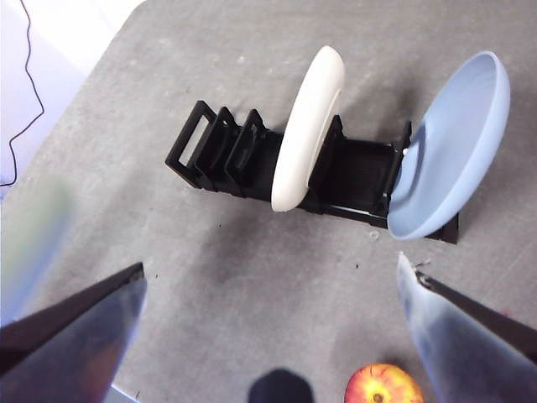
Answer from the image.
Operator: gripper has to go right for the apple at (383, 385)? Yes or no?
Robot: Yes.
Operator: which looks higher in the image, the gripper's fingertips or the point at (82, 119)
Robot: The point at (82, 119).
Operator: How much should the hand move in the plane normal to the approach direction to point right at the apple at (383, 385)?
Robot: Right: 9.8 cm and down: 20.7 cm.
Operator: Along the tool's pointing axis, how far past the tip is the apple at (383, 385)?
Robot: 14.3 cm.
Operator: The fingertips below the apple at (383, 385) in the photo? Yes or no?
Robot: No.
